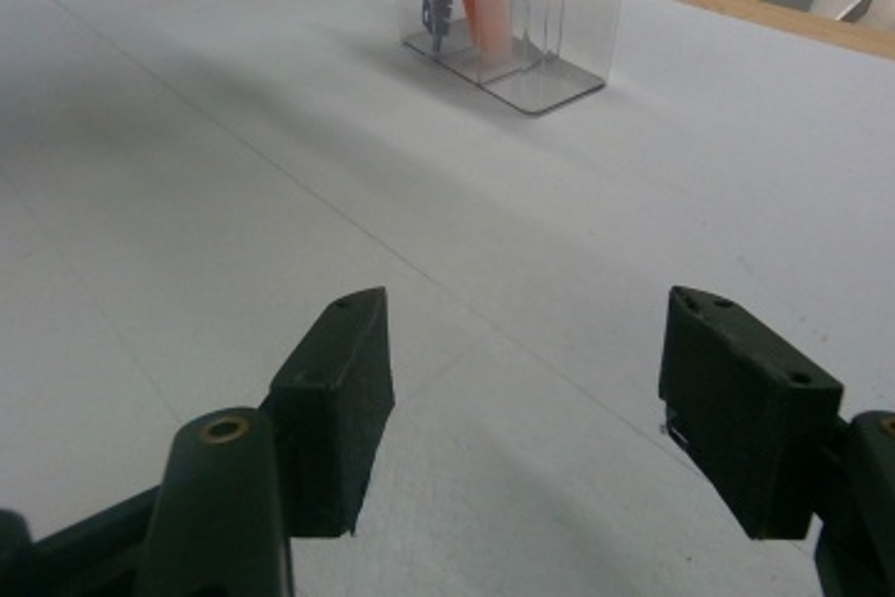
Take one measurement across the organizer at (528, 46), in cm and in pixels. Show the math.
Actual span ≈ 10.4 cm
Edge pixels: (428, 57), (610, 57)
Span in the image = 610 − 428 = 182 px
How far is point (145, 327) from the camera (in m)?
0.187
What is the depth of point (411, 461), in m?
0.152
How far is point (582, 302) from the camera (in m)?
0.190
